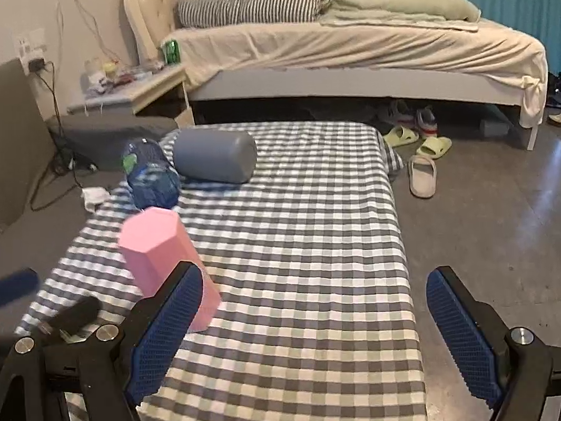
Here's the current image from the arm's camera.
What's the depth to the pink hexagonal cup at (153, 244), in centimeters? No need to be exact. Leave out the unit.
20

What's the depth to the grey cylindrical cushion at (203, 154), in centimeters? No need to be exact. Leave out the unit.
41

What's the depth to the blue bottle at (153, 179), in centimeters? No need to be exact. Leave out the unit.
35

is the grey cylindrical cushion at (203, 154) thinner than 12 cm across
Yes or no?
yes

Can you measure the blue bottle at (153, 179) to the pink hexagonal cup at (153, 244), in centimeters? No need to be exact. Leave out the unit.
18

